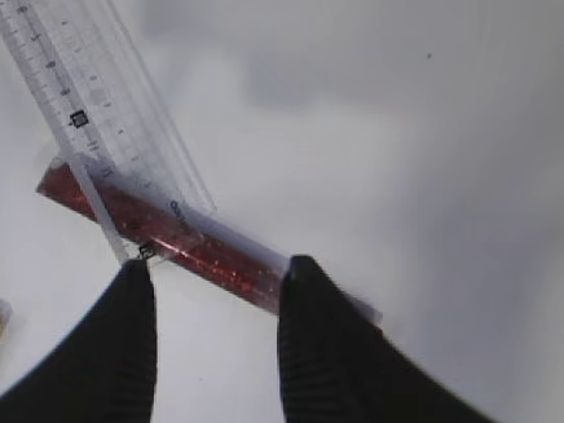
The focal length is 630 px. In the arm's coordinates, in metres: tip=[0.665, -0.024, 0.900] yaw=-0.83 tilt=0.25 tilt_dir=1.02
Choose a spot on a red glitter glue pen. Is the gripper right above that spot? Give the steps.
Red glitter glue pen: at (192, 246)
Spot straight below the gripper: (229, 159)
Error right in the picture: about -0.013 m
Error up in the picture: about -0.029 m
Picture right, in the arm's axes = (cos(yaw), sin(yaw)) = (cos(-0.83), sin(-0.83)) = (0.675, -0.738)
Picture up, in the arm's axes = (-sin(yaw), cos(yaw)) = (0.738, 0.675)
Move = error right * picture right + error up * picture up = -0.013 * (0.675, -0.738) + (-0.029) * (0.738, 0.675) = (-0.030, -0.010) m
Goal = tip + move = (0.665, -0.024) + (-0.030, -0.010) = (0.635, -0.034) m
Distance to move = sqrt((-0.030)^2 + (-0.010)^2) = 0.032 m
Lined up (within 0.02 m)? 0.032 >= 0.02, so no
